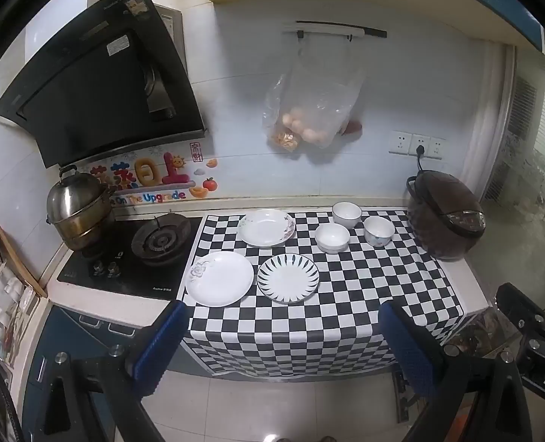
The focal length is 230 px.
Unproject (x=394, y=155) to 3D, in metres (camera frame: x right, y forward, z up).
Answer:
(0.464, 0.774, 0.259)

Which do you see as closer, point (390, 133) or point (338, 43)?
point (338, 43)

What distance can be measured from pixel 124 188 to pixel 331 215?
0.933m

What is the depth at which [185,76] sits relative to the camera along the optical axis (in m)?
0.504

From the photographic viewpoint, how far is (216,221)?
891 millimetres

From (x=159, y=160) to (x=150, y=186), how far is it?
14.4cm

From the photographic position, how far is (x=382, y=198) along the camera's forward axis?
2.943ft

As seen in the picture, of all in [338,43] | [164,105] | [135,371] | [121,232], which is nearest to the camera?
[135,371]

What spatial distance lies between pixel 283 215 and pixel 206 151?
14.89 inches

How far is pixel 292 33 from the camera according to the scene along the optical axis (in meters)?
0.531

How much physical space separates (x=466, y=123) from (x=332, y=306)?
35.04 inches

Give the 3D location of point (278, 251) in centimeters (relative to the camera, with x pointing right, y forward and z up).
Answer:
(2.0, 75.4, -10.0)

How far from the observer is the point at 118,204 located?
97.5 cm

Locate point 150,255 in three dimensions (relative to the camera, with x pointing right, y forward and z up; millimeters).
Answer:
(-430, 723, -118)

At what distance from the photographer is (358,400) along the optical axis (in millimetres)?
875

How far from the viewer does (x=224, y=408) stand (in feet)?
2.946

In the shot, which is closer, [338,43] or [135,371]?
[135,371]

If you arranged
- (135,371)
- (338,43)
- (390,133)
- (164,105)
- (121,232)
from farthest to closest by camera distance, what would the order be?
(121,232) > (390,133) > (164,105) > (338,43) > (135,371)

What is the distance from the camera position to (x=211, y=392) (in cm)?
97.0

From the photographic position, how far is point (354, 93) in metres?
0.573

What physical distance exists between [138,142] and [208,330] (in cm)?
66.7

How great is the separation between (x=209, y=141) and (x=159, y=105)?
23.5 centimetres
